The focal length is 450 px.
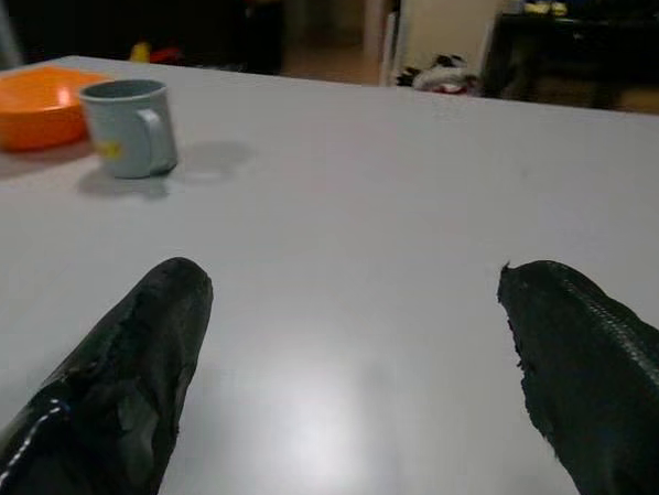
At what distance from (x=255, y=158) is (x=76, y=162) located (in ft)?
0.599

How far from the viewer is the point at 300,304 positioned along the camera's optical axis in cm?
27.3

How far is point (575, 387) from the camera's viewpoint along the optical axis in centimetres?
7.4

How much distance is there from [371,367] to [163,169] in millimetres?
291

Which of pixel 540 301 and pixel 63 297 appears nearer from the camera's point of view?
pixel 540 301

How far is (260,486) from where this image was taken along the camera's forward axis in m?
0.183

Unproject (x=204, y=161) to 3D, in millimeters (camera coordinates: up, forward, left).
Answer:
(88, 455, 127)

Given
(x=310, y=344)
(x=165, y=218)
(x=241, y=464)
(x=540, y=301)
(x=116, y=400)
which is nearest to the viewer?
(x=116, y=400)

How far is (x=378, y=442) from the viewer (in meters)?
0.199

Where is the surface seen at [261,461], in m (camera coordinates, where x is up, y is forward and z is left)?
(-0.092, 0.192, 0.029)

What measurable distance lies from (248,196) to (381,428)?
24.5 centimetres

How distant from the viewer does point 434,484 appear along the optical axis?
7.20 inches

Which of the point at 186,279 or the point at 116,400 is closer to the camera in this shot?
the point at 116,400

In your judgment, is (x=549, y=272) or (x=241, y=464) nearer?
(x=549, y=272)

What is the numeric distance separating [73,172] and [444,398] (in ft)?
1.325

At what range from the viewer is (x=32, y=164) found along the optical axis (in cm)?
45.3

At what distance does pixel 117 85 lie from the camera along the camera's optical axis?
1.393 ft

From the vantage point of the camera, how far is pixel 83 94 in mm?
396

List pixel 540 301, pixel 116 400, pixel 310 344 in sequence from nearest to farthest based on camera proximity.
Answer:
1. pixel 116 400
2. pixel 540 301
3. pixel 310 344

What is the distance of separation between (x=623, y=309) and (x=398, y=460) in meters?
0.146

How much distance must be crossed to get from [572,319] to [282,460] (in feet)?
0.507

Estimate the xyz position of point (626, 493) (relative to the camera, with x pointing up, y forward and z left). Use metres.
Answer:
(-0.035, 0.065, -0.042)

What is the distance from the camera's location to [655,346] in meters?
0.064
